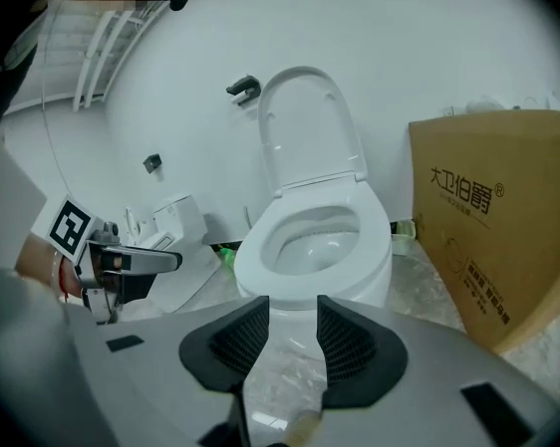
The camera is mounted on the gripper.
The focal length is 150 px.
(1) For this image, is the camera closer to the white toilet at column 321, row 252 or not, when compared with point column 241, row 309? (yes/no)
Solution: no
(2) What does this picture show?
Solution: A white toilet with its lid raised stands against a white wall, seen from between a gripper's dark ribbed fingers, with a cardboard box to the right.
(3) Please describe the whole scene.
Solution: A white toilet with its lid up is in the middle of a room with white walls, and a brown cardboard box with Chinese writing stands on the right. On the left there is another gripper-like device with a black-and-white square marker, in front of another white fixture. Two dark ribbed gripper fingers reach in from the bottom of the view.
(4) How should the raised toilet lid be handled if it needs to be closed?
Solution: Hold it by its edge and lower it slowly so it doesn't slam.
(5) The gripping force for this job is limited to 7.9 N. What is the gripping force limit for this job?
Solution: The gripping force limit is 7.9 N.
